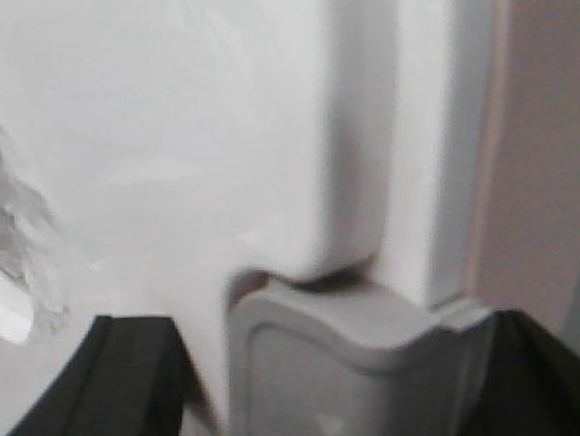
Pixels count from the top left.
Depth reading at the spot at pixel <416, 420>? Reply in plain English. Looking through the camera, the spot at pixel <416, 420> is about 3.6in away.
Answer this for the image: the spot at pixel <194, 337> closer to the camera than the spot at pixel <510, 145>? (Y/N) N.
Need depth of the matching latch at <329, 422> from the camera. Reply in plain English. The picture puts the matching latch at <329, 422> at a depth of 3.7in.
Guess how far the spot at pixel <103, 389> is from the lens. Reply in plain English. The distance between the lens and the spot at pixel <103, 389> is 3.6in.
